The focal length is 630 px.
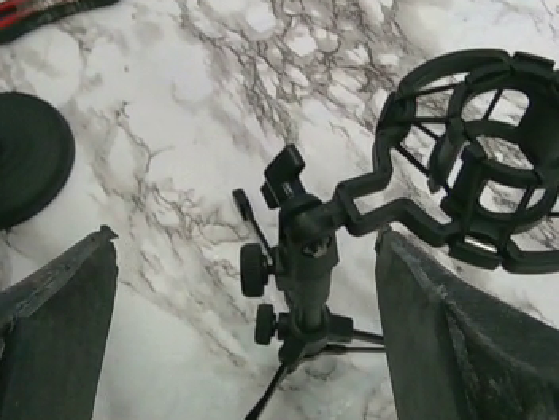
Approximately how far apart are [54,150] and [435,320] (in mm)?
395

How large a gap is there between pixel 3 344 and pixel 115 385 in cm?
31.6

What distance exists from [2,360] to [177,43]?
1.433 feet

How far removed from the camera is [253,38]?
0.492 m

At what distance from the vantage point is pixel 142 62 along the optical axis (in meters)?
0.486

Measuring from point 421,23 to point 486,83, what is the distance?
284mm

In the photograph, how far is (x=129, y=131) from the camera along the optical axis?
0.460 m

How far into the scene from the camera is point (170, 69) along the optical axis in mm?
483

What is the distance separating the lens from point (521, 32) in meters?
0.483

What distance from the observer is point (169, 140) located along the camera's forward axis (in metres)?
0.455

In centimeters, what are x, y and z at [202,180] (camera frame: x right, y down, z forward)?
(-5.5, -2.1, 44.0)

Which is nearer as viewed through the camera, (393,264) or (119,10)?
(393,264)

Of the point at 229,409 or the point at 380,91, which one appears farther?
the point at 380,91

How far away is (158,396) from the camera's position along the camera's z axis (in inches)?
15.01

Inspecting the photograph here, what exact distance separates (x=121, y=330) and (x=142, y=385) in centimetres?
3.8

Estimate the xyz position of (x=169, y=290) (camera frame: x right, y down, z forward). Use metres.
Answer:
(-0.072, 0.051, 0.408)

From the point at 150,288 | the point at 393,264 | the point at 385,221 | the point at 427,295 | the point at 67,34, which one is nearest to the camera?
the point at 427,295

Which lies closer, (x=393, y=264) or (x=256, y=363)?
(x=393, y=264)

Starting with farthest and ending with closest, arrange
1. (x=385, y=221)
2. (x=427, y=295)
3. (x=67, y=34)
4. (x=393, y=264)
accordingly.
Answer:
(x=67, y=34) → (x=385, y=221) → (x=393, y=264) → (x=427, y=295)

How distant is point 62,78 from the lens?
48.4 centimetres

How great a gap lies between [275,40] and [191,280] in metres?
0.204

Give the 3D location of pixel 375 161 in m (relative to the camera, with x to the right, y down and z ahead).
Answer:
(0.035, -0.018, 0.230)

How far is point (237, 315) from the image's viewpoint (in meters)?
0.400
